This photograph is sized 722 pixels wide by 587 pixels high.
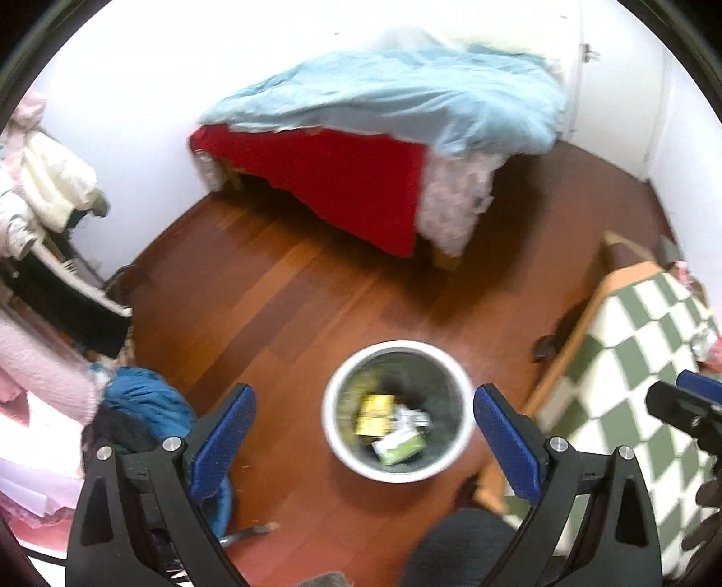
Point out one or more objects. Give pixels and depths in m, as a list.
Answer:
- green-and-white box [400, 446]: 0.509 m
- yellow box [373, 414]: 0.556 m
- blue garment [145, 402]: 0.533 m
- trash bin [335, 436]: 0.414 m
- wooden floor [280, 289]: 0.988 m
- light blue duvet [406, 100]: 0.488 m

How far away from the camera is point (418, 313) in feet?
2.813

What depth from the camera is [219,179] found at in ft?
4.608

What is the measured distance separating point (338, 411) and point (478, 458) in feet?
1.342

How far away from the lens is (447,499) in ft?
1.757

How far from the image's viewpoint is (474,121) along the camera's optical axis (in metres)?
0.417

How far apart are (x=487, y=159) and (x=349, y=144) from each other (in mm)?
386

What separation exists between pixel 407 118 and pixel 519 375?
739mm

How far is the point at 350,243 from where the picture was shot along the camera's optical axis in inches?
42.53

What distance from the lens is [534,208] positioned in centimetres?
110.4

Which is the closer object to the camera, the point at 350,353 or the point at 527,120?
the point at 527,120

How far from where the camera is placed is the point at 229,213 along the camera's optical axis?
4.482 feet

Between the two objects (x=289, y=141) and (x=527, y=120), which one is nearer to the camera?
(x=527, y=120)

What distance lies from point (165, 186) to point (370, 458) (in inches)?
66.42

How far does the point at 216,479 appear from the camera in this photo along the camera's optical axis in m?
0.068

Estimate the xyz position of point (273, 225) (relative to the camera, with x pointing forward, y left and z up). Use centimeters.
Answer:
(122.3, 42.8, 37.9)

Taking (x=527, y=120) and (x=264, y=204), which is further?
(x=264, y=204)

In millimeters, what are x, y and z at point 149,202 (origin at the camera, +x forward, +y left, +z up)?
(1141, 1229, 594)
